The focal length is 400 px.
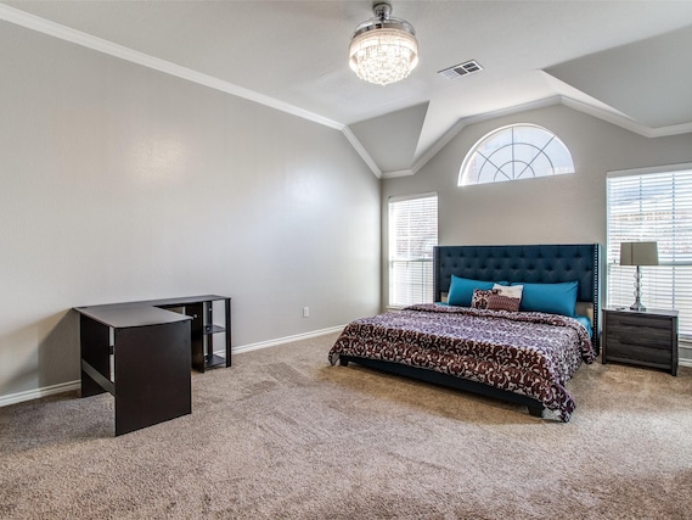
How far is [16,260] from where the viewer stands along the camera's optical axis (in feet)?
9.66

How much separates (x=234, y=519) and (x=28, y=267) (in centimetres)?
252

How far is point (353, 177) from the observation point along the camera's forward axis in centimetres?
565

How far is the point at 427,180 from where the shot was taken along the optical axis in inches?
220

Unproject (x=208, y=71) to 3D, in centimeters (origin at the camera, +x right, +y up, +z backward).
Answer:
(-132, 181, -383)

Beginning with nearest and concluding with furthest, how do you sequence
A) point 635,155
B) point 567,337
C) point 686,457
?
point 686,457 < point 567,337 < point 635,155

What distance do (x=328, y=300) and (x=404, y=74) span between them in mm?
3087

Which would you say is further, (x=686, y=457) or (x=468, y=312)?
(x=468, y=312)

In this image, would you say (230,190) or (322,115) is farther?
(322,115)

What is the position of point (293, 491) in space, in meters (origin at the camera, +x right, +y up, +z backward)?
(-0.25, -1.10, -1.91)

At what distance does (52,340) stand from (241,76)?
285 centimetres

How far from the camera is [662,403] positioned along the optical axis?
9.56ft

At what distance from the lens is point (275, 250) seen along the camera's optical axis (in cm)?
467

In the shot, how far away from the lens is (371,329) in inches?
144

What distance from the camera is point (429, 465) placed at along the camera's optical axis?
2.12m

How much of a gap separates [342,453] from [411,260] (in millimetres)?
3918

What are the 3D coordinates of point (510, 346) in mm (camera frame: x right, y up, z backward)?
(1190, -627, -2895)

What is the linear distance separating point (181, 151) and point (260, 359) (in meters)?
2.20

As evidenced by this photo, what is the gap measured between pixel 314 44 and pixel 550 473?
339 centimetres

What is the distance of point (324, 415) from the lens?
2768 millimetres

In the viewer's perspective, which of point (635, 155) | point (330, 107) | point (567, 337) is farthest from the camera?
point (330, 107)

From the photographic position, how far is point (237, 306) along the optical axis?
14.2ft

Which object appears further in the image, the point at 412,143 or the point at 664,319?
the point at 412,143
